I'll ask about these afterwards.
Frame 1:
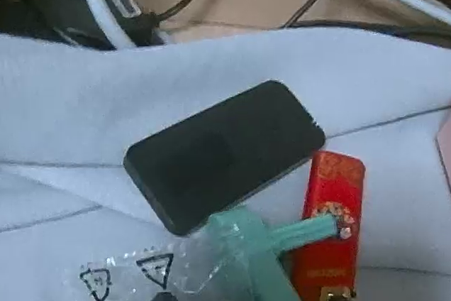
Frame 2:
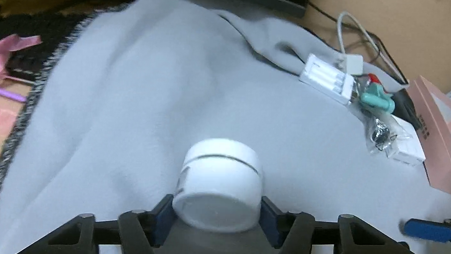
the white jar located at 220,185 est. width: 4.7 cm
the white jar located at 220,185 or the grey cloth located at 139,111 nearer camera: the white jar
